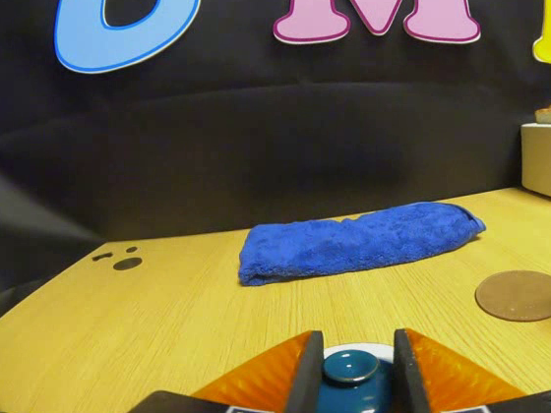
What's the distance from my viewpoint to point (260, 410), in m? Tell me briefly. About 0.081m from the camera.
Looking at this photo, what's the depth of point (254, 338), in m? Answer in a sentence. Point (254, 338) sits about 0.277m away.
Okay, how far behind point (357, 325) does point (175, 60) sit, in m? Tell me briefly. About 0.185m.
